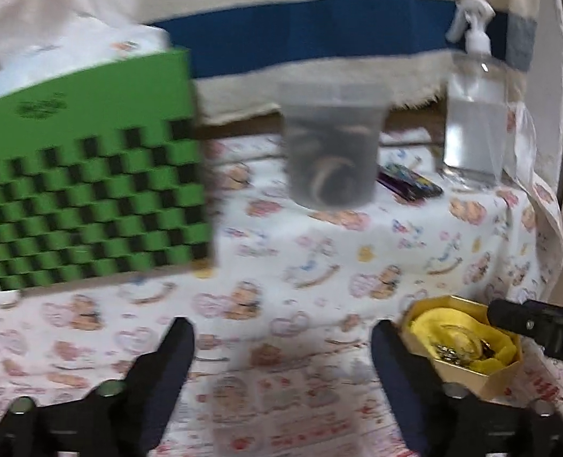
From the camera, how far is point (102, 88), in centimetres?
Maybe 14.4 centimetres.

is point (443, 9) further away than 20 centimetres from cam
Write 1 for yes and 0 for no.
1

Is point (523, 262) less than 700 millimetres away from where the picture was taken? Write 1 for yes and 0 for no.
1

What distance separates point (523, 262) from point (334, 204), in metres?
Looks like 0.280 metres.

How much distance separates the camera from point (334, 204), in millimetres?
263 millimetres.

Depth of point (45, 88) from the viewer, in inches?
That's 5.2 inches.

